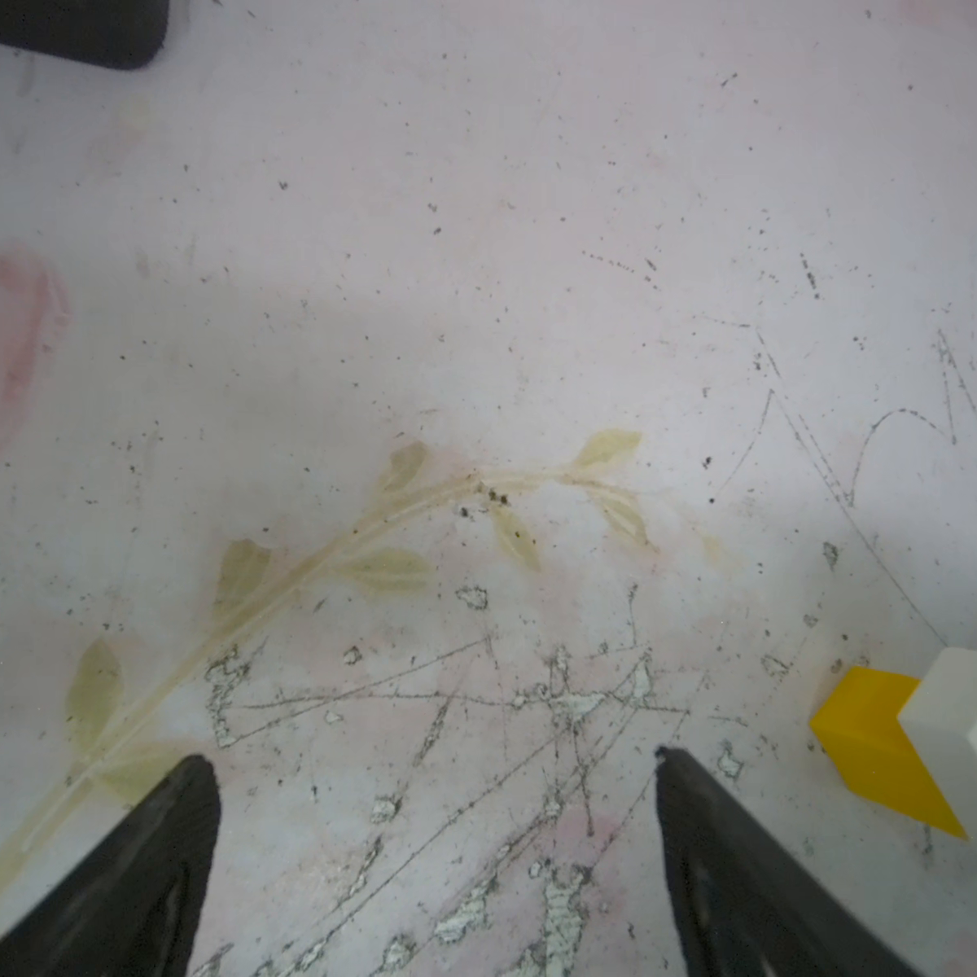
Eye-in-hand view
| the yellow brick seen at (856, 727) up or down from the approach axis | down |
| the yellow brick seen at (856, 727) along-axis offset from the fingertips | 71 millimeters |
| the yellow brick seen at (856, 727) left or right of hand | right |
